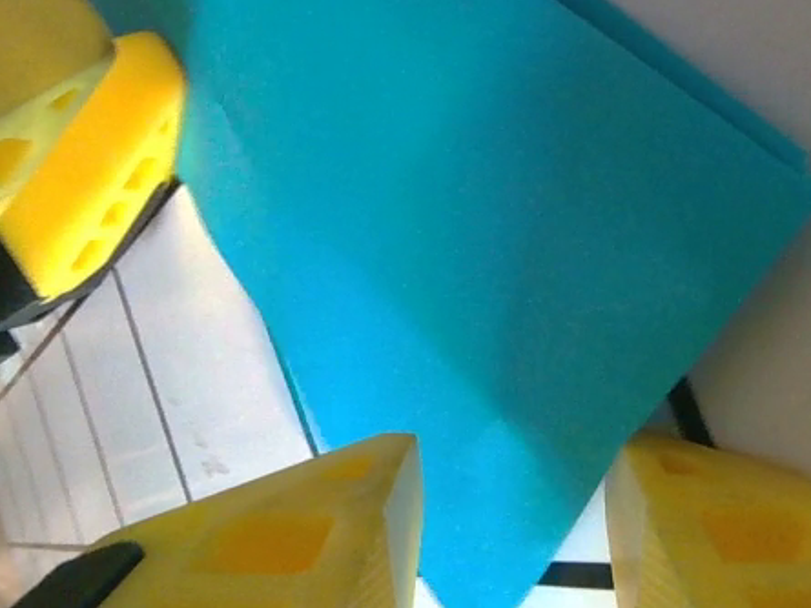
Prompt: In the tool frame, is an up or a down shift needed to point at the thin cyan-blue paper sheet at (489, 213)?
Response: up

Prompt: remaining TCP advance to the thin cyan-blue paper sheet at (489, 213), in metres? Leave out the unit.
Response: 0.02

